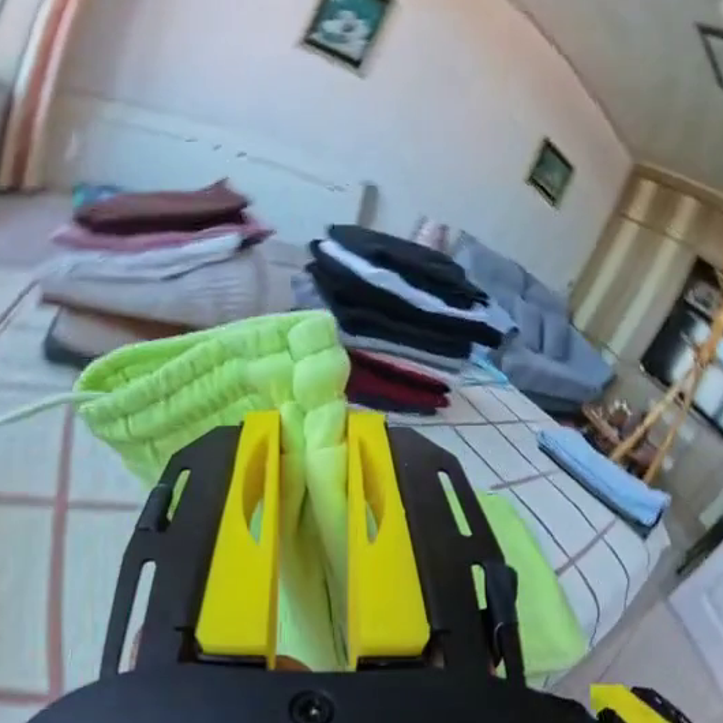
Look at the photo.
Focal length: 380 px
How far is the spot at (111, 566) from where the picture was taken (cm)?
It's 32.5 cm away.
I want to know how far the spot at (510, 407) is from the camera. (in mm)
I'd say 1451 mm.
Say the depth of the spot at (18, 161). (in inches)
The depth is 55.4 in.
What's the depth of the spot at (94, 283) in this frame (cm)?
I'd estimate 51.8 cm.
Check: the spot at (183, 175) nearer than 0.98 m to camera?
No
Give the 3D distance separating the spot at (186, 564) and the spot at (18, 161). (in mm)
Somewhere around 2544 mm.
